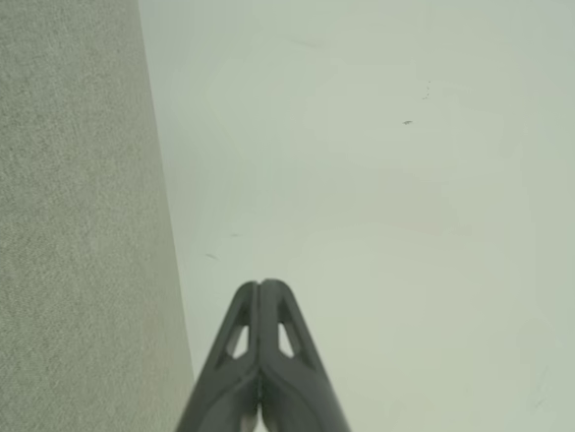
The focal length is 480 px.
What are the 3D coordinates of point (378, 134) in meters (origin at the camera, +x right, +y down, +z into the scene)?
(0.096, -0.084, 0.520)

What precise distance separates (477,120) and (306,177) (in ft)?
0.60

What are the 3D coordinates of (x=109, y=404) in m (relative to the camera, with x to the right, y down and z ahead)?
(-0.112, 0.119, 0.282)

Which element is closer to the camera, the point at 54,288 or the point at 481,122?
the point at 54,288

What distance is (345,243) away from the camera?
559 mm

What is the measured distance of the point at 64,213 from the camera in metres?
0.24

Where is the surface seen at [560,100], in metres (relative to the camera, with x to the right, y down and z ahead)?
(0.271, -0.113, 0.503)

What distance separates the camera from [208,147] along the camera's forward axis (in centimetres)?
53.1

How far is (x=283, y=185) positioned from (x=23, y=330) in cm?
36.9

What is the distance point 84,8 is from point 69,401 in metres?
0.23

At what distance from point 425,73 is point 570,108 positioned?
150 mm

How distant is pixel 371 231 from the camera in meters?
0.55

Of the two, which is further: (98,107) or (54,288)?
(98,107)

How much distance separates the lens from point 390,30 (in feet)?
1.61

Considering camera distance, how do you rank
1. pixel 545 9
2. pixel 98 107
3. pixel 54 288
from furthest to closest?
pixel 545 9
pixel 98 107
pixel 54 288

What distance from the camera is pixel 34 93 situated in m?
0.22

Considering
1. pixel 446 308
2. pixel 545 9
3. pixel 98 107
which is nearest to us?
pixel 98 107

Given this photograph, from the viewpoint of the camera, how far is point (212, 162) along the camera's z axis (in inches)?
21.12

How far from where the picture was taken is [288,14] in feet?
1.61

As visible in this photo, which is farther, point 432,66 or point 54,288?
point 432,66

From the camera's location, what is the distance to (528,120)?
1.673ft

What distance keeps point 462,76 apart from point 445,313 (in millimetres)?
268

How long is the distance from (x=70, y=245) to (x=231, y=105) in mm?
307
